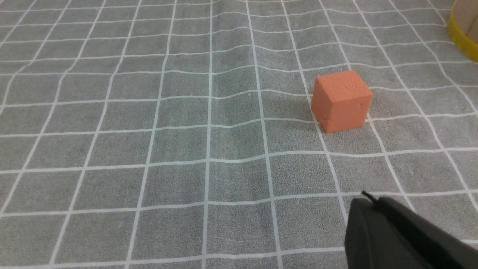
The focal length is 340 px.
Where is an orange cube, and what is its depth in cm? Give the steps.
Position in the image: (341, 101)
Edges: (310, 106), (372, 96)
Span in the image = √((372 − 310)² + (106 − 96)²) = 63 px
Physical span ≈ 5.2 cm
Depth = focal length × physical span ÷ span in the image = 340 × 5.2 ÷ 63 = 28.1 cm
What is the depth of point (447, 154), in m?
0.270
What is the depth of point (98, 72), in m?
0.345
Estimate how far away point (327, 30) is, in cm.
40.5
